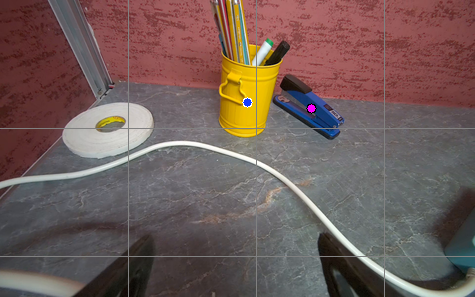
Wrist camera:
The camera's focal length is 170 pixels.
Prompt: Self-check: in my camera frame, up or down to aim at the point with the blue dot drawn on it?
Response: Up

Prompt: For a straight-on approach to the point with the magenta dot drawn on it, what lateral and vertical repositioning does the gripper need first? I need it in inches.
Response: Right by 5.8 inches / up by 0.2 inches

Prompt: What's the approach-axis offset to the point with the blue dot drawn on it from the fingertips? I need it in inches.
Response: Approx. 7.6 inches

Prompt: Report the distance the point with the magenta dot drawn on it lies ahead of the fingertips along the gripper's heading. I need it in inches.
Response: Approx. 10.3 inches

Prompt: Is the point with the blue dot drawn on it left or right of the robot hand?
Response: Right

